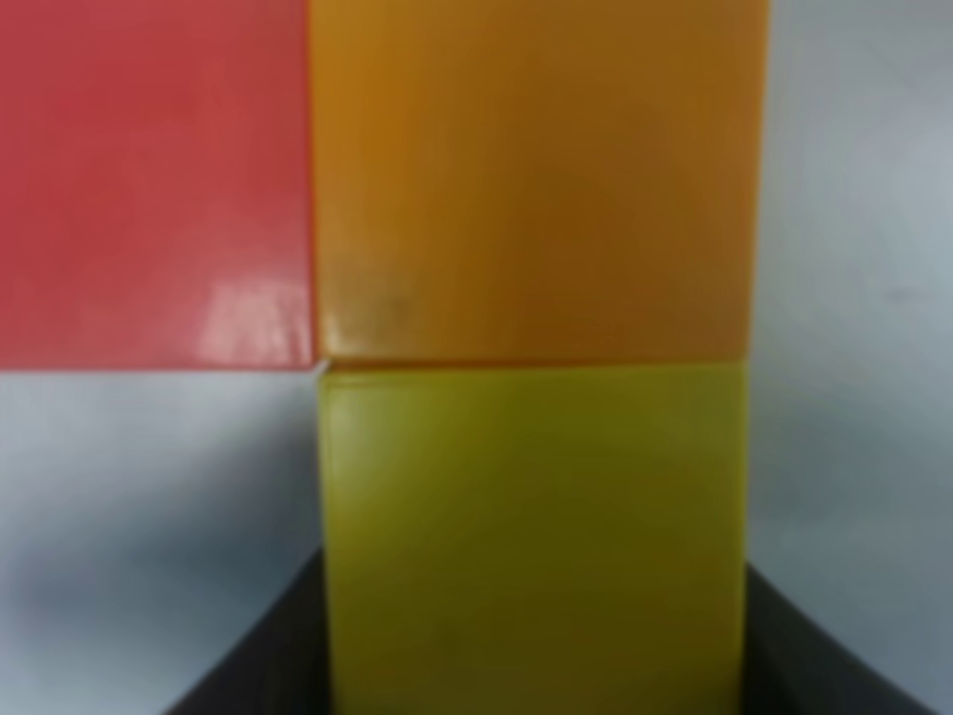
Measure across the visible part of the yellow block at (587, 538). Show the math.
Physical size ~ 4.1 cm
Edges: (325, 538), (742, 538)
Size in pixels = 742 - 325 = 417 px
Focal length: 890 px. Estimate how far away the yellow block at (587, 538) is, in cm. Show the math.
Depth = focal length * physical size / size in pixels = 890 * 4.1 / 417 = 8.8 cm
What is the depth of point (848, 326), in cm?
11.8
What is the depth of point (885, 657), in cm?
11.2
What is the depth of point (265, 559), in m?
0.119
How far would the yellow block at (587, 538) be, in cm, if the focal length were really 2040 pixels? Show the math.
Depth = focal length * physical size / size in pixels = 2040 * 4.1 / 417 = 20.1 cm
